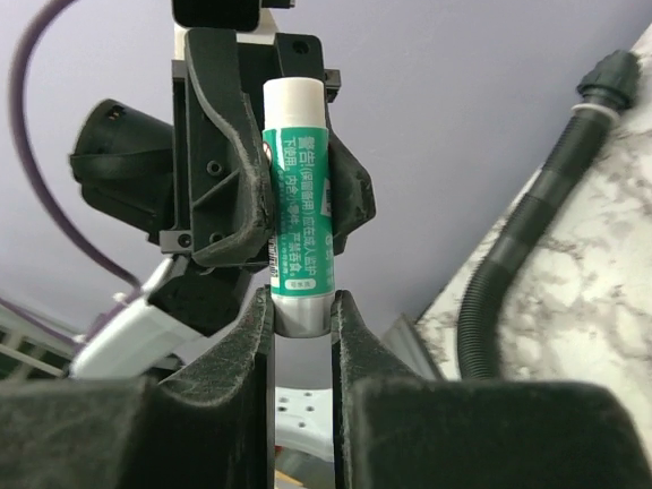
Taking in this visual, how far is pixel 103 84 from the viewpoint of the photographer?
1.898 ft

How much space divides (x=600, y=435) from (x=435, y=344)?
65.6 cm

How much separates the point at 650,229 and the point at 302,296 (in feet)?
1.506

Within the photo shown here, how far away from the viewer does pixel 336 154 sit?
12.6cm

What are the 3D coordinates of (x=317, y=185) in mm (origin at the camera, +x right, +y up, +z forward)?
(-2, 16, 122)

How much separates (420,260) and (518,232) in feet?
0.654

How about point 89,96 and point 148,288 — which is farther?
point 89,96

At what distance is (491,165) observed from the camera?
689 mm

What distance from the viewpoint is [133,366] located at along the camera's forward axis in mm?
405

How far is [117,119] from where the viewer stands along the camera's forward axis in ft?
0.847

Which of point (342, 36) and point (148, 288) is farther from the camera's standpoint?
point (342, 36)

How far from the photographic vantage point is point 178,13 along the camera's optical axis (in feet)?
0.683

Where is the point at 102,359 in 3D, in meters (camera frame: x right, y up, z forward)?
(-0.202, -0.104, 0.400)

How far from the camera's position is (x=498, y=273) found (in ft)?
1.845

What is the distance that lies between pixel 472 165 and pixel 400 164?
0.115 meters

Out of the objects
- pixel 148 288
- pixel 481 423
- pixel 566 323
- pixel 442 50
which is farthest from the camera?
pixel 442 50

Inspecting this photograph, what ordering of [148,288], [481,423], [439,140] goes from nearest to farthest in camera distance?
[481,423] < [148,288] < [439,140]

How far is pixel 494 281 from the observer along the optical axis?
0.562 meters

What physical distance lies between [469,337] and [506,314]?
2.54 inches

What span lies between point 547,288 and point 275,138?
48.8cm

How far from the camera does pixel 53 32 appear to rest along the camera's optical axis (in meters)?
0.553

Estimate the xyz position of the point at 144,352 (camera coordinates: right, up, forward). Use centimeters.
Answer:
(-15.9, -9.5, 38.8)

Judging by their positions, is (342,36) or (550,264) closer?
(550,264)
